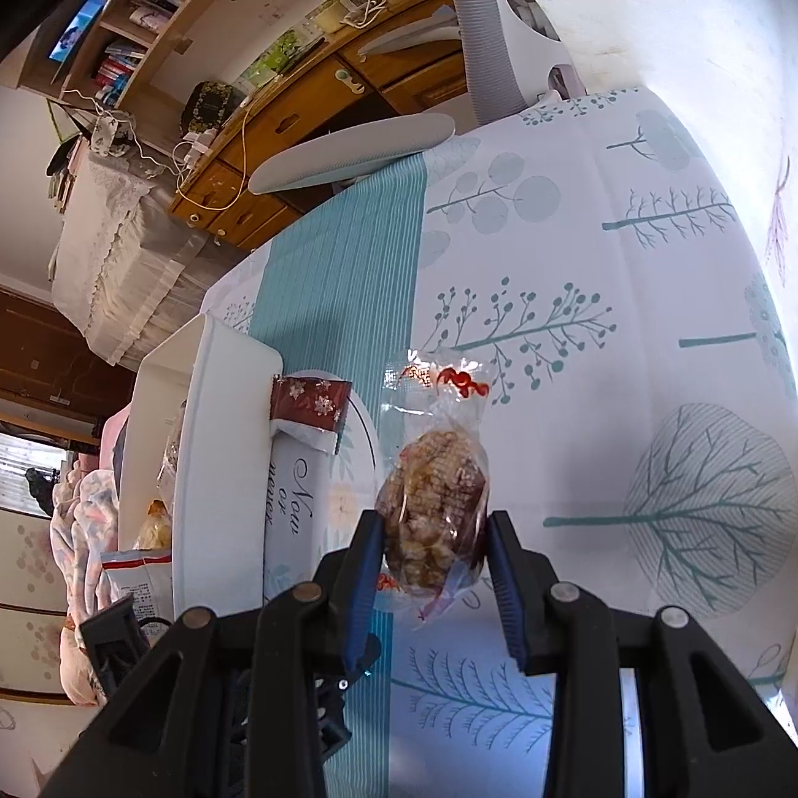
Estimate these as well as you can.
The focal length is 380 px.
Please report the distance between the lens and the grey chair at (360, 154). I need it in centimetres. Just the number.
28.1
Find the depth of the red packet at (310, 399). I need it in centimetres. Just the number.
26.7
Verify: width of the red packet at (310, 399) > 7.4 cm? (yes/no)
no
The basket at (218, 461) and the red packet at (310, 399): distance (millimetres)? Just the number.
85
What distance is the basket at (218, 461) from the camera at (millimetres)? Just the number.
246
